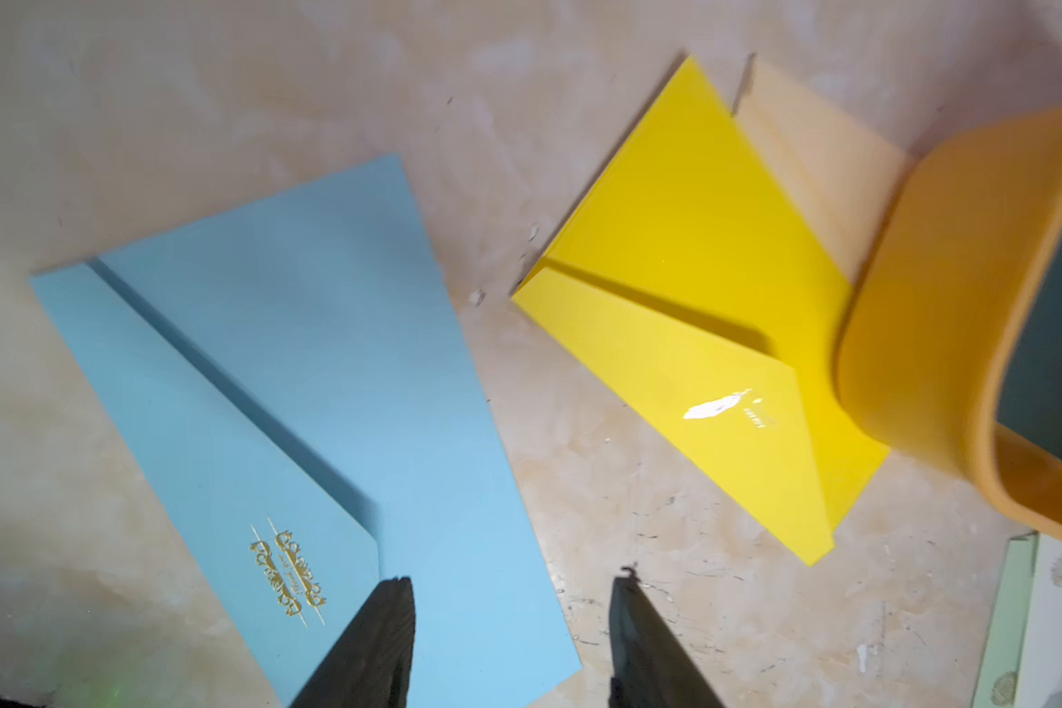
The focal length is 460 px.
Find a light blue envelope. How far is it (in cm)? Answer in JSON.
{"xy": [296, 288], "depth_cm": 15.1}
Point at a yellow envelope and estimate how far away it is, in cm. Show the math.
Position in the image: (684, 285)
Endpoints: (651, 423), (816, 239)
Size in the image = sqrt((816 - 651)^2 + (423 - 239)^2) = 247 px
True size ≈ 10.9 cm
Distance from the camera = focal length * true size / size in the image = 460 * 10.9 / 247 = 20.3 cm
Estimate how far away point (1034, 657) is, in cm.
32.7
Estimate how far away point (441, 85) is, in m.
0.153
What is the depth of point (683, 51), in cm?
17.5
